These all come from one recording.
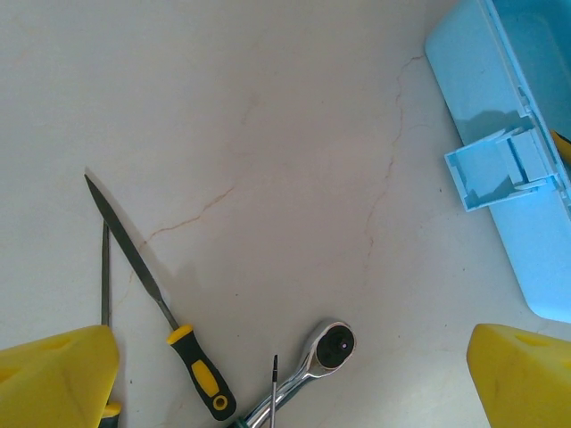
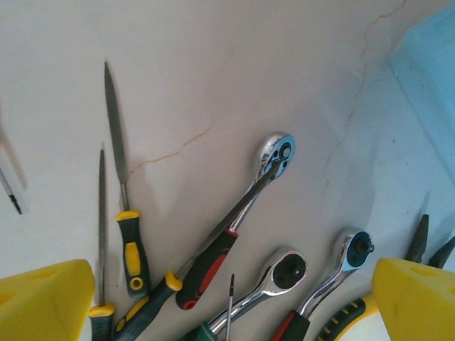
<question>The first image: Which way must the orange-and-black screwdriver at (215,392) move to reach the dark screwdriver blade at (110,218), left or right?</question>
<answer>Left.</answer>
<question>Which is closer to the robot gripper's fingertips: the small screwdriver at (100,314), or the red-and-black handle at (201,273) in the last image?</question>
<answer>The red-and-black handle.</answer>
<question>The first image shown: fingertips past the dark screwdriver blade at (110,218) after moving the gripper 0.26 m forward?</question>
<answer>Yes.</answer>
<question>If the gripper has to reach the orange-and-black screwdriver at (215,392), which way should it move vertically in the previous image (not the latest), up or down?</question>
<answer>Down.</answer>
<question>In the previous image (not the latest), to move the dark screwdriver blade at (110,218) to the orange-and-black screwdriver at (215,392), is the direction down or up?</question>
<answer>Down.</answer>
